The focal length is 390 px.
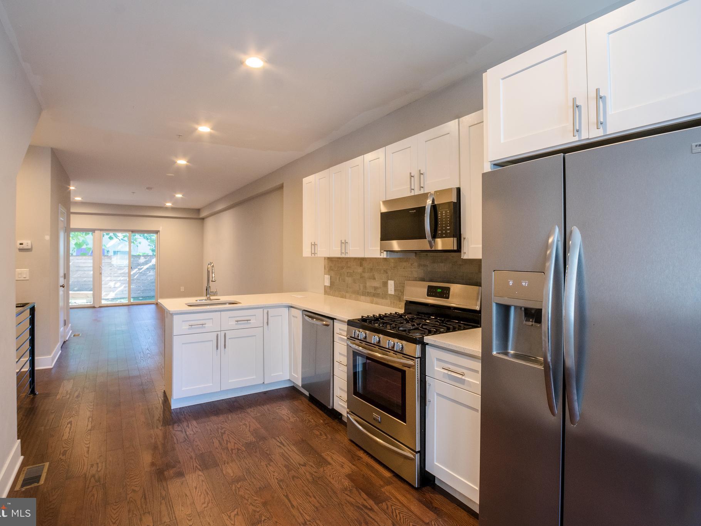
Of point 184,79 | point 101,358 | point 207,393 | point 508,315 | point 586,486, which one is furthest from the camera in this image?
point 101,358

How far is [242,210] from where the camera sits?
7855mm

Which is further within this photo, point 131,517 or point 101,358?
point 101,358

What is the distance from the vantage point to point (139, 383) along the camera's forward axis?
4.10 meters

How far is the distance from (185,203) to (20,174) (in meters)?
5.06

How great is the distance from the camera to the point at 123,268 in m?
10.4

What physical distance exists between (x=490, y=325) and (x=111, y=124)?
13.1ft

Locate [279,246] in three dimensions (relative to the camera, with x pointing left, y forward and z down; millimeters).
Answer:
(1144, 6175, -271)

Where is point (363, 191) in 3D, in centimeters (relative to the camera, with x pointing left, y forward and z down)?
(-10, 327, -60)

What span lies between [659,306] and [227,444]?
2.72 m

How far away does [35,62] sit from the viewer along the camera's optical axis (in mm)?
2555

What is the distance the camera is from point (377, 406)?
2.53 meters

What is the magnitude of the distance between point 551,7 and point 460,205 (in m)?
1.11

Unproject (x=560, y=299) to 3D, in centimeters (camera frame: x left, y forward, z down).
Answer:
(-77, 143, 14)

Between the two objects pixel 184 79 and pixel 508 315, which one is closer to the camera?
pixel 508 315

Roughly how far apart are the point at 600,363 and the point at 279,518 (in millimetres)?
1722

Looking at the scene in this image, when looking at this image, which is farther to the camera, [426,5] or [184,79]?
[184,79]

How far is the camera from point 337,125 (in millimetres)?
3846

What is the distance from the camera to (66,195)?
6.40 metres

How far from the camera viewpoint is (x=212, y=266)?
4.18 m

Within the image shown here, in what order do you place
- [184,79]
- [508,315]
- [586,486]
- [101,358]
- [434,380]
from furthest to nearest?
[101,358], [184,79], [434,380], [508,315], [586,486]

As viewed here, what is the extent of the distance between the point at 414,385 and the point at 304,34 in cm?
214

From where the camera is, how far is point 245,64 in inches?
103
